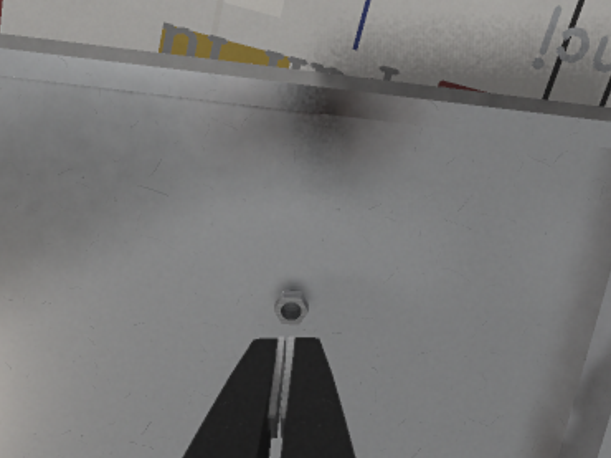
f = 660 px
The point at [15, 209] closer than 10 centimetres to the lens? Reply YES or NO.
NO

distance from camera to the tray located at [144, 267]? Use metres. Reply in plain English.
The camera sees the tray located at [144, 267] at a depth of 0.213 metres.

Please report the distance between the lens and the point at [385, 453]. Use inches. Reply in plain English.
The distance from the camera to the point at [385, 453] is 9.3 inches.

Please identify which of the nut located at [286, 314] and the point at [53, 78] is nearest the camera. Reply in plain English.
Between the nut located at [286, 314] and the point at [53, 78], the one that comes first in depth is the point at [53, 78].

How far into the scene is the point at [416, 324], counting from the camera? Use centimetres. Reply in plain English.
In camera coordinates, the point at [416, 324] has a depth of 21.8 centimetres.

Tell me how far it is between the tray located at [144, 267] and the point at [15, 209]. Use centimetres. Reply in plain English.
distance from the tray located at [144, 267] to the point at [15, 209] is roughly 4.3 centimetres

